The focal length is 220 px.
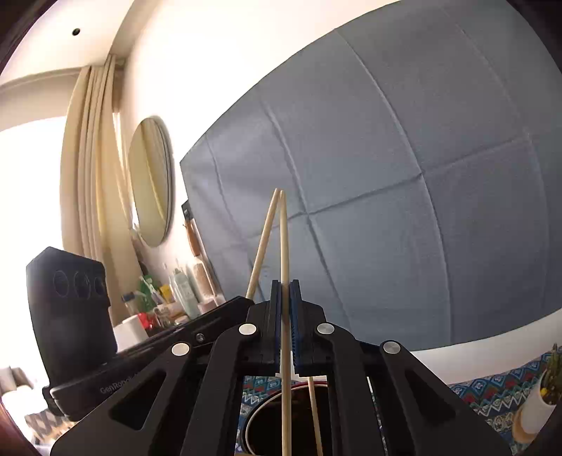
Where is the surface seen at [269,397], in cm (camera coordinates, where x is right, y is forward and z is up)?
(-1.0, 16.7, -16.0)

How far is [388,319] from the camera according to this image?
0.330 m

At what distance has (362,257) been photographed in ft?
1.113

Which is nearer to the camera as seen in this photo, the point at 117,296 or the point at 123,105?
the point at 117,296

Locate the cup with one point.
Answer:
(266,421)

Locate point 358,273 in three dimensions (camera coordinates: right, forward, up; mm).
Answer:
(134, 350, -67)

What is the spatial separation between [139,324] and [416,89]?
0.834 m

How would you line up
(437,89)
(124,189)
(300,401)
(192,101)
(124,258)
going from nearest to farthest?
(300,401), (437,89), (192,101), (124,258), (124,189)

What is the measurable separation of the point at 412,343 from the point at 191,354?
402 millimetres

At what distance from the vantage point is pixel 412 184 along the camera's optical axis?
10.44 inches

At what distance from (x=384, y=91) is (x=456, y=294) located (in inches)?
13.21

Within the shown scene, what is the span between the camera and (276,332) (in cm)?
8.2

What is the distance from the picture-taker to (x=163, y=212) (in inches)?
29.41

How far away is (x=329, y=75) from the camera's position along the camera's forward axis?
29.2 cm

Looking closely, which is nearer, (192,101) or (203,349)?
(203,349)

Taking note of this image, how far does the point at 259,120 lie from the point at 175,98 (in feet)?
1.444

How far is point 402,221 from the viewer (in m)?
0.287

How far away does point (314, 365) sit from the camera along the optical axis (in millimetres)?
66
